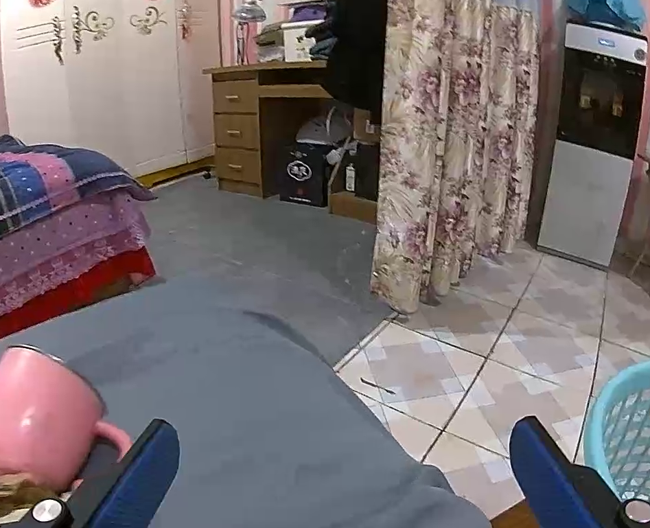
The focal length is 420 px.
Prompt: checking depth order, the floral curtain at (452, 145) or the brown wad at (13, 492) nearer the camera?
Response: the brown wad

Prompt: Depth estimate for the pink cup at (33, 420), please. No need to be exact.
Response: 7in

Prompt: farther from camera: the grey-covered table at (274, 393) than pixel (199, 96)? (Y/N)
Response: N

